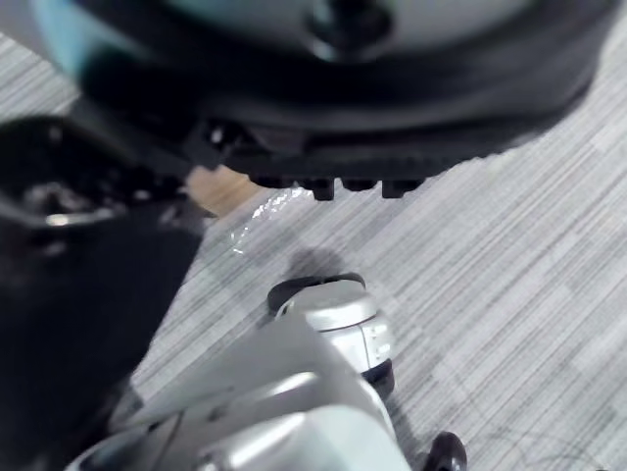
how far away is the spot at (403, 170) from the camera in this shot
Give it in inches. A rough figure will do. About 4 in from the camera.
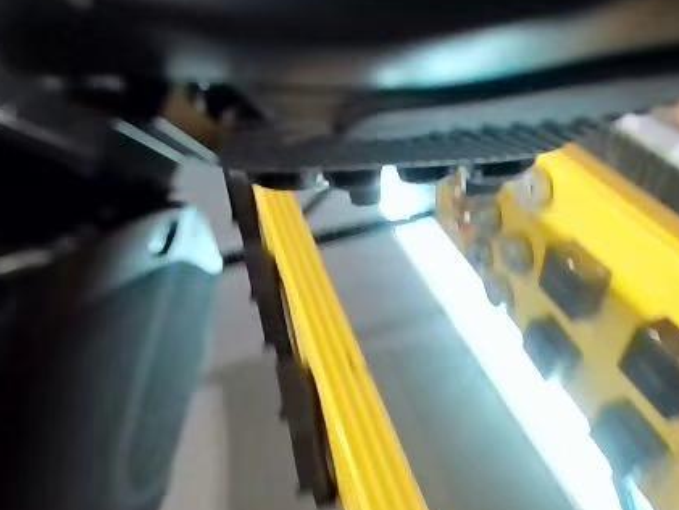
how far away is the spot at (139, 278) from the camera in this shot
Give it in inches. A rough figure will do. About 3 in from the camera.
